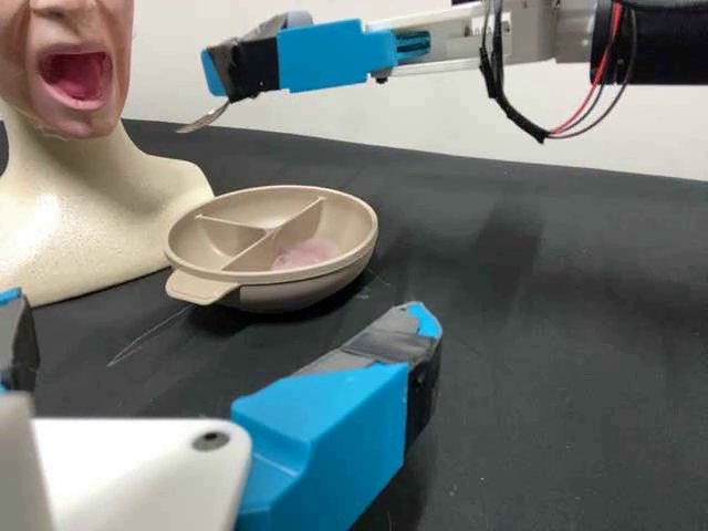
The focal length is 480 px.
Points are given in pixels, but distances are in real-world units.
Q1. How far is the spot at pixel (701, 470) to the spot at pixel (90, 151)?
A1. approx. 0.483 metres

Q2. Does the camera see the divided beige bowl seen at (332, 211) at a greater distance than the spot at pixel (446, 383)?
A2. yes

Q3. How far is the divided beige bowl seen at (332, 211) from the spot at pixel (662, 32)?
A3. approx. 0.280 metres

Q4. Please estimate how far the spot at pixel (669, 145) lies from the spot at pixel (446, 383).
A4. approx. 0.432 metres

